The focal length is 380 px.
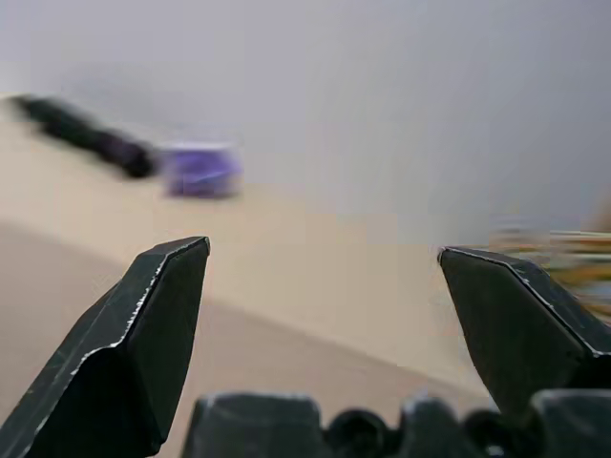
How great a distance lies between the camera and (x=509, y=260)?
0.078m

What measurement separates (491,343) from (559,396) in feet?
0.092

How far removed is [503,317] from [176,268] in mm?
67

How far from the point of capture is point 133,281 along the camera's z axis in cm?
7.0

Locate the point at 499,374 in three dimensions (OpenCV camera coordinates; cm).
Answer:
(4.0, 3.0, 7.7)

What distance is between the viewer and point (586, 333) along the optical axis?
0.061 metres

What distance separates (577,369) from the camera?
0.194ft

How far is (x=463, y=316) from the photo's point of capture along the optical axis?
0.095 metres

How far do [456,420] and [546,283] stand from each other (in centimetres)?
3.4

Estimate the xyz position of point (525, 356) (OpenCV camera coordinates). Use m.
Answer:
(0.041, 0.024, 0.069)

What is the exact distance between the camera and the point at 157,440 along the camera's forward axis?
0.223 feet

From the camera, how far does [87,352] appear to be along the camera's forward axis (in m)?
0.056

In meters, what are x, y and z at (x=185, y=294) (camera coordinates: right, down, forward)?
(-0.026, 0.015, 0.083)

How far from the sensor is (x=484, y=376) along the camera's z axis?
0.273ft

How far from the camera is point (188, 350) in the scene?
0.085 m

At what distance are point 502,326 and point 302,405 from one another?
0.151 feet

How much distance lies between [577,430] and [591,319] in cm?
2.2

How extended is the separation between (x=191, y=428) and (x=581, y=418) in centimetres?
5.3
